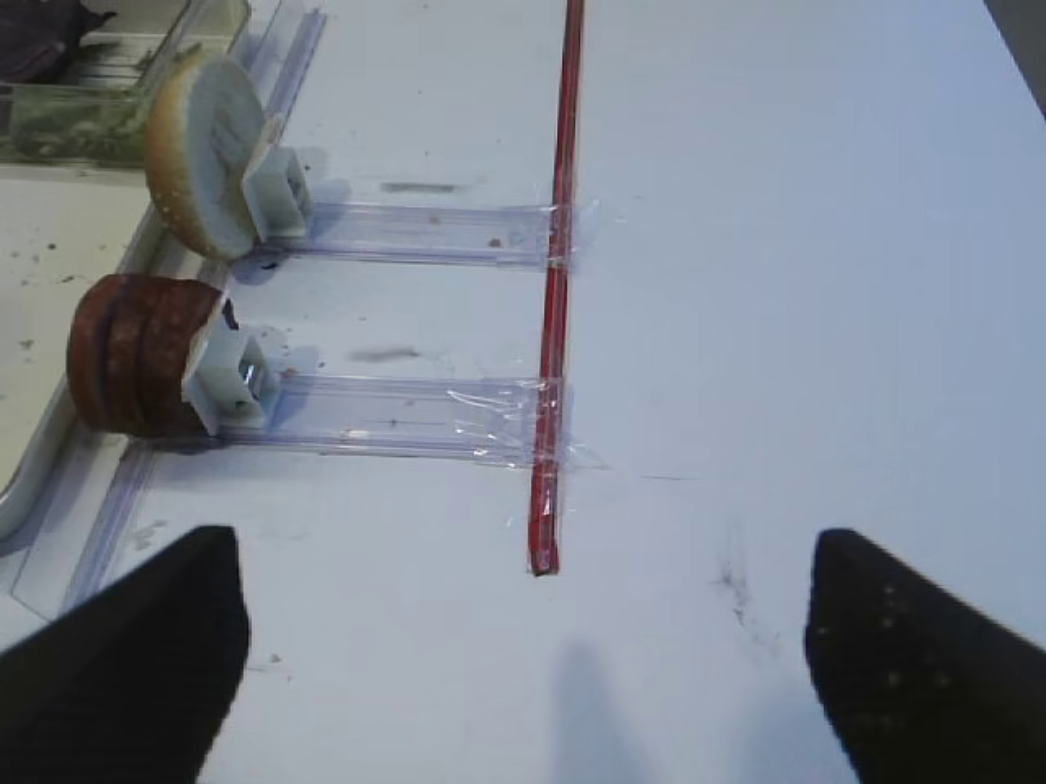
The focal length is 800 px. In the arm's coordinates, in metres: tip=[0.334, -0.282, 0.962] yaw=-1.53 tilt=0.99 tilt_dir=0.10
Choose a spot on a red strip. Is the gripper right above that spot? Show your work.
Red strip: at (543, 546)
Spot straight below the gripper: (568, 772)
Error right in the image ≈ -0.008 m
Error up in the image ≈ 0.077 m
Image right, in the arm's axes = (cos(yaw), sin(yaw)) = (cos(-1.53), sin(-1.53)) = (0.041, -0.999)
Image up, in the arm's axes = (-sin(yaw), cos(yaw)) = (0.999, 0.041)
Move = error right * image right + error up * image up = -0.008 * (0.041, -0.999) + 0.077 * (0.999, 0.041) = (0.077, 0.011) m
Target = tip + move = (0.334, -0.282) + (0.077, 0.011) = (0.411, -0.271) m
Distance to move = sqrt(0.077^2 + 0.011^2) = 0.078 m
Lined up (within 0.02 m)? 0.078 >= 0.02, so no
